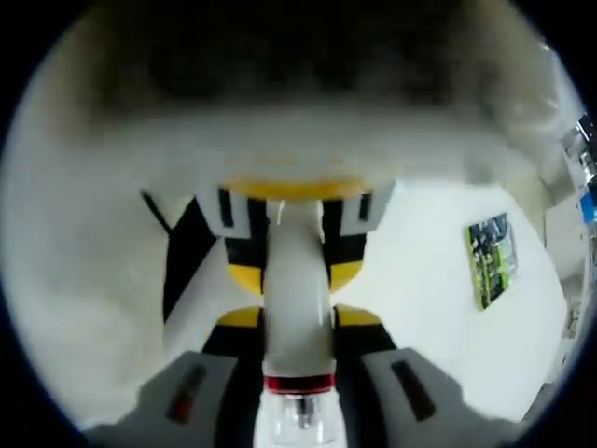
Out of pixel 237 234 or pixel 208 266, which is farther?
pixel 208 266

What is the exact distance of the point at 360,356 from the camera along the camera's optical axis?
5.5 cm

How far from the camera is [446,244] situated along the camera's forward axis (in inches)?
7.32

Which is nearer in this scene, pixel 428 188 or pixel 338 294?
pixel 338 294

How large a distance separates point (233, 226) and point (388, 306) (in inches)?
6.51

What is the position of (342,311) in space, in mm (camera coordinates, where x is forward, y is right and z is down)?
(96, 23, 48)

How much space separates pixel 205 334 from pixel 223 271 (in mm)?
74

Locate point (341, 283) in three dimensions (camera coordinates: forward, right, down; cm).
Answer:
(12.5, 2.8, 4.1)

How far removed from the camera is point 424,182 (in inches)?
8.38

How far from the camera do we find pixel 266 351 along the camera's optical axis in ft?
0.264

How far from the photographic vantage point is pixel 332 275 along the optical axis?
0.117 m

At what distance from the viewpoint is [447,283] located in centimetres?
17.1

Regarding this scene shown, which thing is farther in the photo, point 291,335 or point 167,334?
point 167,334

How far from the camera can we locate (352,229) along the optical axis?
9.6cm

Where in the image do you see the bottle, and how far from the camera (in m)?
(297, 351), 0.078 m

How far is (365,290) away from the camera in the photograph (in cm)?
17.5

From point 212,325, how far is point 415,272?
0.724 ft
